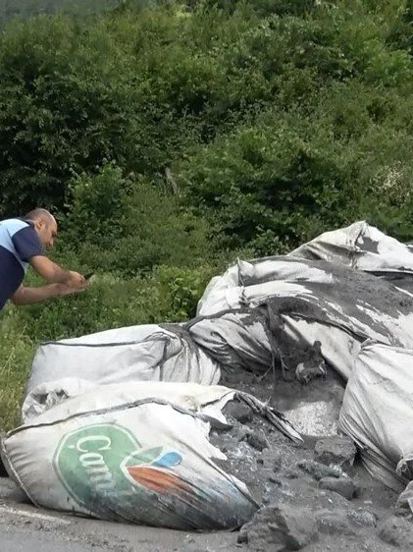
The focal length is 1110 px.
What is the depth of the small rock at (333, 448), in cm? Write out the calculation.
Endpoints: (314, 450), (356, 450)
True size ≈ 21.3 cm
Size in the image = 356 - 314 = 42 px
Distance from the camera = focal length * true size / size in the image = 1110 * 21.3 / 42 = 562.9 cm
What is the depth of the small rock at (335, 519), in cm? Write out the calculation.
Endpoints: (307, 507), (353, 517)
True size ≈ 20.3 cm
Size in the image = sqrt((353 - 307)^2 + (517 - 507)^2) = 47 px
Distance from the camera = focal length * true size / size in the image = 1110 * 20.3 / 47 = 479.4 cm
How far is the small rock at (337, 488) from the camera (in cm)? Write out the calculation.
Endpoints: (319, 479), (355, 494)
True size ≈ 18.2 cm
Size in the image = sqrt((355 - 319)^2 + (494 - 479)^2) = 39 px
Distance from the camera = focal length * true size / size in the image = 1110 * 18.2 / 39 = 518.0 cm
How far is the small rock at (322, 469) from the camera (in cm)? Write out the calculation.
Endpoints: (296, 462), (341, 476)
True size ≈ 23.1 cm
Size in the image = sqrt((341 - 296)^2 + (476 - 462)^2) = 47 px
Distance from the camera = focal length * true size / size in the image = 1110 * 23.1 / 47 = 545.6 cm
